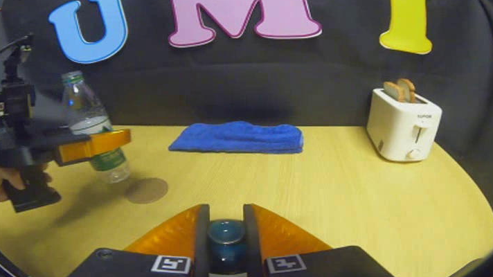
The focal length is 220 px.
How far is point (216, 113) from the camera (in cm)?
70.8
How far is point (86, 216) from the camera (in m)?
0.390
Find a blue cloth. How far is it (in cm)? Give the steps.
Location: (231, 137)
Opposite edges: (179, 135), (303, 138)
Size in the image = √((303 - 179)² + (138 - 135)²) = 124 px
Actual size ≈ 37.9 cm
Distance from the camera = focal length · actual size / size in the image = 220 · 37.9 / 124 = 67.2 cm
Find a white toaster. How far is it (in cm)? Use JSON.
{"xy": [404, 121], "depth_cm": 37.8}
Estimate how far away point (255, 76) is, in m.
0.602
